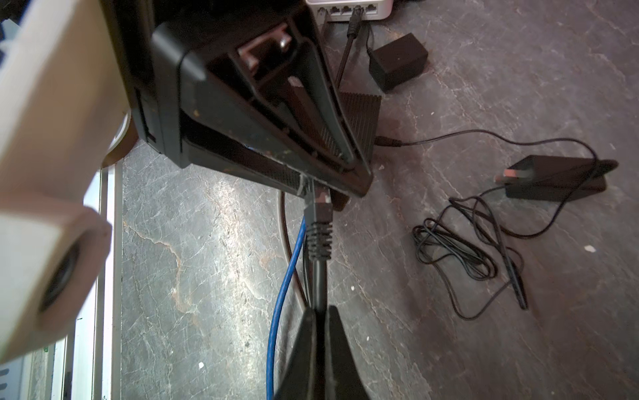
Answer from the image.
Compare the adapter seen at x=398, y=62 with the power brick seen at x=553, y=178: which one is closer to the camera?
The power brick.

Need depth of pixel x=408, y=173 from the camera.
~22.5 centimeters.

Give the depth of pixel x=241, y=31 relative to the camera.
~7.4 centimeters.

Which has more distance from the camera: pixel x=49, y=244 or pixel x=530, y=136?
Pixel x=530, y=136.

